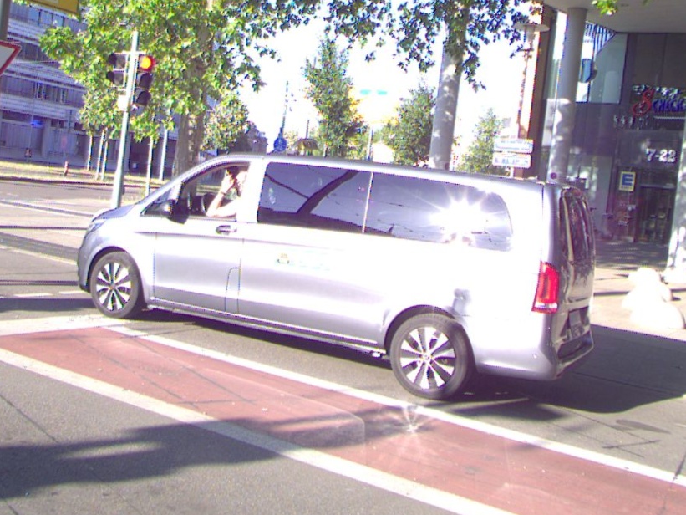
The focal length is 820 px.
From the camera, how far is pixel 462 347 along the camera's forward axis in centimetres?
678

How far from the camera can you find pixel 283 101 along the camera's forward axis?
53419mm

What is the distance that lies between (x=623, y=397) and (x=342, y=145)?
30.1 meters

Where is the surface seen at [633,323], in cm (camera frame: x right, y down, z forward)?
(446, 96, 1337)

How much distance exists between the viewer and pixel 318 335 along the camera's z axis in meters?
7.51

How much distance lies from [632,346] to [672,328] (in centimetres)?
295

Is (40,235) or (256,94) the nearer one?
(40,235)

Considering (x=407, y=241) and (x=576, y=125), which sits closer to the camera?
(x=407, y=241)

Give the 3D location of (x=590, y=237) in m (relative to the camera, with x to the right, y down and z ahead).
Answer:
(2.16, -0.19, 7.50)

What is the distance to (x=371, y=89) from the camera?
164 feet

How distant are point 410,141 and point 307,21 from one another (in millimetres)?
21869

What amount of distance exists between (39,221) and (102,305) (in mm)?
9832

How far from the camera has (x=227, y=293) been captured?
25.5 feet

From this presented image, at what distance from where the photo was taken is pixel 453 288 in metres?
6.83

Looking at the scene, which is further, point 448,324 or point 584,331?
point 584,331

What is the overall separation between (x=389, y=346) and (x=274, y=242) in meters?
1.37

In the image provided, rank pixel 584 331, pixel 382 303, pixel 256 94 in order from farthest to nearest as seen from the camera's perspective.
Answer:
pixel 256 94 → pixel 584 331 → pixel 382 303

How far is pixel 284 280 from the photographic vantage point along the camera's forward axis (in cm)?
749

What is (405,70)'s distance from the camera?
64.4 ft

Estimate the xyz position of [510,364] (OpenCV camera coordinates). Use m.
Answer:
(1.28, 0.78, 6.65)

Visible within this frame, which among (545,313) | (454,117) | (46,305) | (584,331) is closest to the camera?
(545,313)

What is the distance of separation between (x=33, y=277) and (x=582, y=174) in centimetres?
3517

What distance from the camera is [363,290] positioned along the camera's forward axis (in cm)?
717
